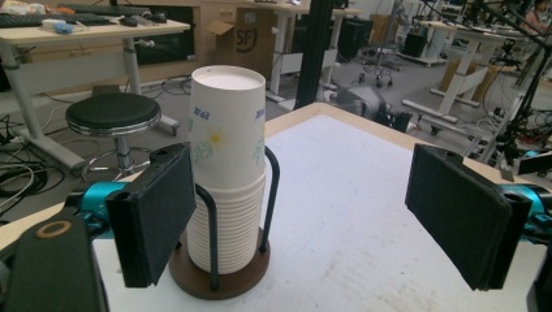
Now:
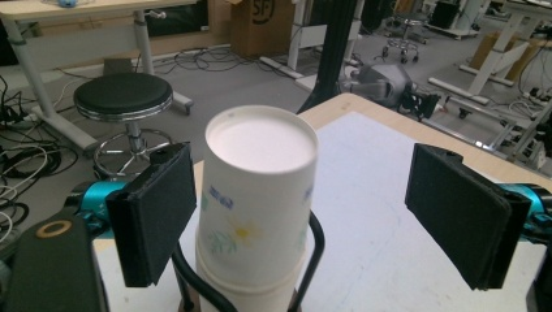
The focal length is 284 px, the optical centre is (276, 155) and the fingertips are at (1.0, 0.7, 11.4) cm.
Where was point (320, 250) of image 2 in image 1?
[277, 179]
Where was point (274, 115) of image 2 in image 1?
[240, 73]
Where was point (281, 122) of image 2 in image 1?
[243, 79]
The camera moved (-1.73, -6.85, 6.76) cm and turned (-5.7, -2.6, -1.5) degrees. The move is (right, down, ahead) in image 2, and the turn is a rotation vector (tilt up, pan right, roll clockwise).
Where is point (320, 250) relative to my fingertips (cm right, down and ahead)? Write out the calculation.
Same point in image 1: (277, 179)
Lens distortion: small
Corrected for the turn = (277, 179) rotated by (5.7, 2.6, 1.5) degrees = (290, 151)
Parallax in y = 151 − 250 = -99 px
Pixels from centre = 151 − 155 = -4 px
Depth = (focal length × move down − pixels from centre × move ahead) ÷ parallax = (284 × (-6.85) − (-4) × 6.76) ÷ (-99) = (-1945.4 − (-27.04)) ÷ (-99) = -1918.36 ÷ (-99) = 19.4 cm
Right of the camera = (x − centre x) × depth ÷ focal length = (320 − 276) × 19.4 ÷ 284 = 3.0 cm
Down from the camera = (y − centre y) × depth ÷ focal length = (250 − 155) × 19.4 ÷ 284 = 6.5 cm
Offset = (right, down, depth) − fingertips = (3.0, 6.5, 19.4) − (1.0, 0.7, 11.4) = (2.0, 5.8, 8.0) cm
Between the fingers? no
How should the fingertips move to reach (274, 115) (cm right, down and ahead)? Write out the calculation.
Same point in image 1: (240, 73)
Lens distortion: small
Corrected for the turn = (240, 73) rotated by (5.7, 2.6, 1.5) degrees = (255, 41)
Parallax in y = 41 − 115 = -74 px
Pixels from centre = 41 − 155 = -114 px
Depth = (focal length × move down − pixels from centre × move ahead) ÷ parallax = (284 × (-6.85) − (-114) × 6.76) ÷ (-74) = (-1945.4 − (-770.64)) ÷ (-74) = -1174.76 ÷ (-74) = 15.9 cm
Right of the camera = (x − centre x) × depth ÷ focal length = (274 − 276) × 15.9 ÷ 284 = -0.1 cm
Down from the camera = (y − centre y) × depth ÷ focal length = (115 − 155) × 15.9 ÷ 284 = -2.2 cm
Offset = (right, down, depth) − fingertips = (-0.1, -2.2, 15.9) − (1.0, 0.7, 11.4) = (-1.1, -2.9, 4.5) cm
Between the fingers? no
